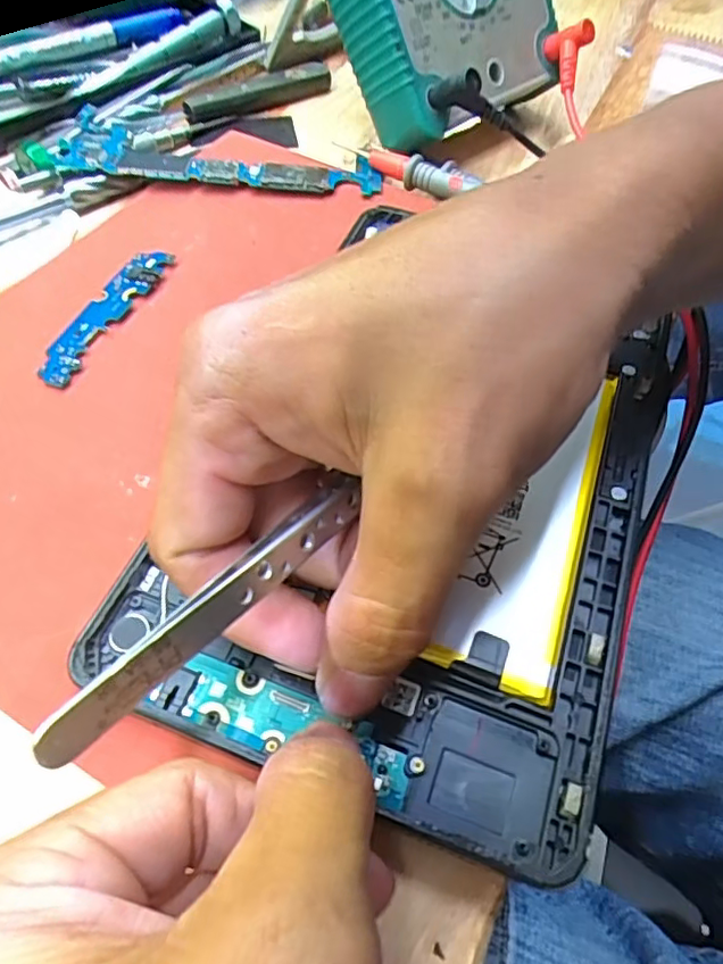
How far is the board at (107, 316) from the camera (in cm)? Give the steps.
Opposite edges: (163, 252), (43, 382)
Physical span ≈ 6.3 cm
Span in pixels = √((163 − 43)² + (382 − 252)²) = 177 px
Focal length ≈ 640 px
Distance = focal length × physical span ÷ span in pixels = 640 × 6.3 ÷ 177 = 22.8 cm
